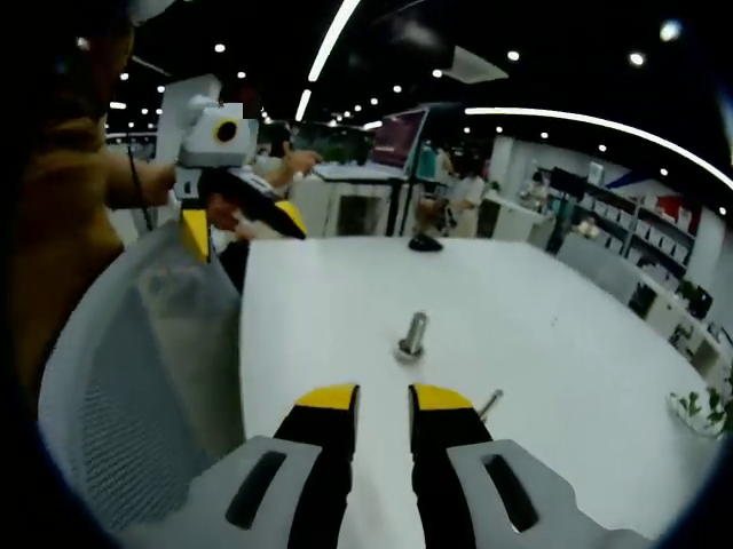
From where the picture was taken, point x=361, y=137 is about 4.11 metres away.
The Euclidean distance from point x=339, y=343 to point x=418, y=275 measures 0.30 metres.
From the viewpoint, point x=537, y=332 is farther than point x=403, y=400 by approximately 0.15 metres.
In this image, the depth of point x=369, y=363 is roughly 0.30 metres.
The z-distance from the camera to point x=294, y=263 is 0.54 metres.
In camera coordinates, point x=418, y=275 has a depth of 0.57 metres.
Between point x=294, y=263 and point x=361, y=137, the distance is 4.47 metres.
The distance between the lens and point x=339, y=343 is 0.32 metres.
